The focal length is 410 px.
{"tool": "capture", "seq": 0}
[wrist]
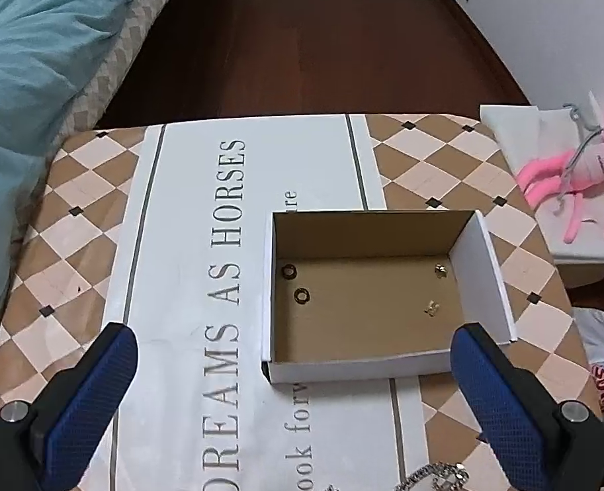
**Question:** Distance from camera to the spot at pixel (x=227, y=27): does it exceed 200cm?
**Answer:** no

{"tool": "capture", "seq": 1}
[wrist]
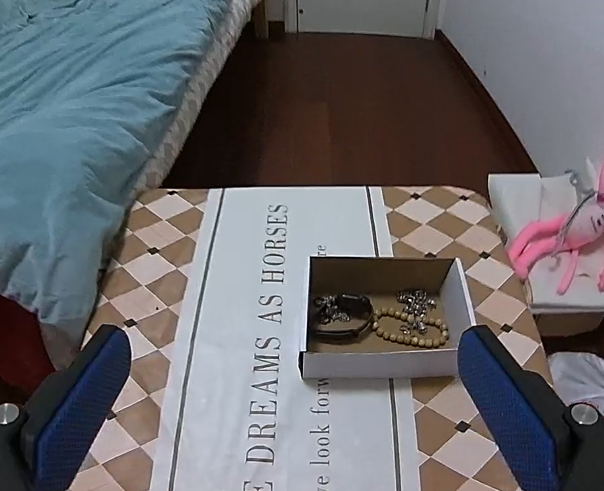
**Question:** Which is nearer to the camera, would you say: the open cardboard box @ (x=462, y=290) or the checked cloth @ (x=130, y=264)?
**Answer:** the open cardboard box

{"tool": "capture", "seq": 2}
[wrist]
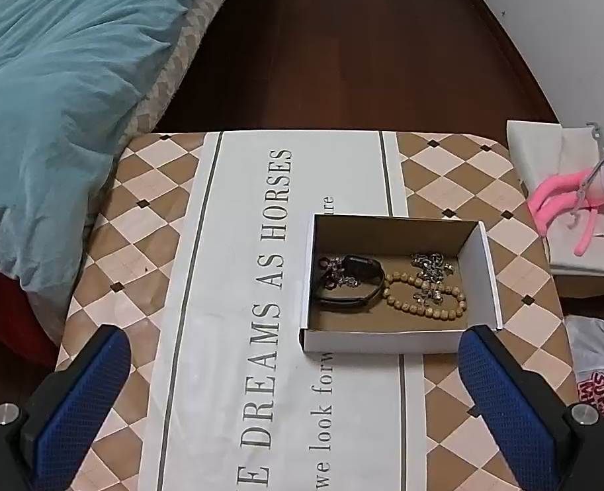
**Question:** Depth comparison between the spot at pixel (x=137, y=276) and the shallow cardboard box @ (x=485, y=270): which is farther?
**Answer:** the spot at pixel (x=137, y=276)

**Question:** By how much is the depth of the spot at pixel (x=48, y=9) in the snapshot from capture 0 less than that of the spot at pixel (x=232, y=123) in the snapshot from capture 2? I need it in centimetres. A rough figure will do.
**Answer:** 77cm

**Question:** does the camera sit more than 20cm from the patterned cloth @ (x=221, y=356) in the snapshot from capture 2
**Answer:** yes

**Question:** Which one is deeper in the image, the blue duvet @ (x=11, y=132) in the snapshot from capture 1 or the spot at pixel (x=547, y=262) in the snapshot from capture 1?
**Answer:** the spot at pixel (x=547, y=262) in the snapshot from capture 1

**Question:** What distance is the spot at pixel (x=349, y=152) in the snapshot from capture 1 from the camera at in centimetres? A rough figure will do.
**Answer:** approx. 142cm

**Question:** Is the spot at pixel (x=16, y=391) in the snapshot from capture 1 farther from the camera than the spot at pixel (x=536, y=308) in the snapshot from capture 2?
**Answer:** yes

